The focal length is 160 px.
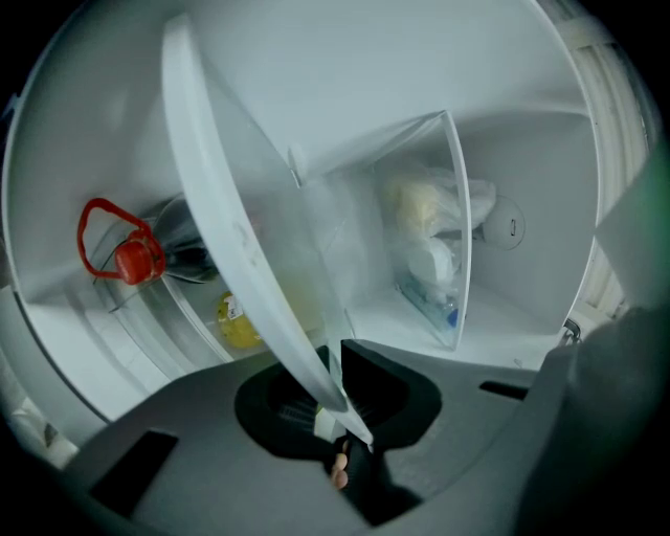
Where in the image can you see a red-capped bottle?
[131,257]

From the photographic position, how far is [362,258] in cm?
47.7

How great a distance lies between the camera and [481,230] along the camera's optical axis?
0.316m

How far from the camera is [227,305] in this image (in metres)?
0.203

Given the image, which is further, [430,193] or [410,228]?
[410,228]

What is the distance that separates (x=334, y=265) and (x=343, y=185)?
0.227 m

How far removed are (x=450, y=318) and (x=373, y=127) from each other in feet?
1.267

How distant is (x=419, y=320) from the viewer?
0.374 meters

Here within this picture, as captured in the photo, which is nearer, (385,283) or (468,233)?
(468,233)

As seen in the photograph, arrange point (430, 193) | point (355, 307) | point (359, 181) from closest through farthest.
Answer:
point (430, 193), point (359, 181), point (355, 307)

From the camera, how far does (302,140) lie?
143mm

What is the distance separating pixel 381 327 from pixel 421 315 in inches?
4.41

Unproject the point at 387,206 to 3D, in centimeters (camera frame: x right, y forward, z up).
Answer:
(13.8, 38.7, 15.4)

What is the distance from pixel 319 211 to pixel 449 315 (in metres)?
0.408

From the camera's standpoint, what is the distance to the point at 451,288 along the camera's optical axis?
0.296 m

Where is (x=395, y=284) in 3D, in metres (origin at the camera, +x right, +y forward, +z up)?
(0.205, 0.518, -0.063)

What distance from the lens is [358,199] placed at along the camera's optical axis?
0.416 m

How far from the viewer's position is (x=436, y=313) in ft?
1.098
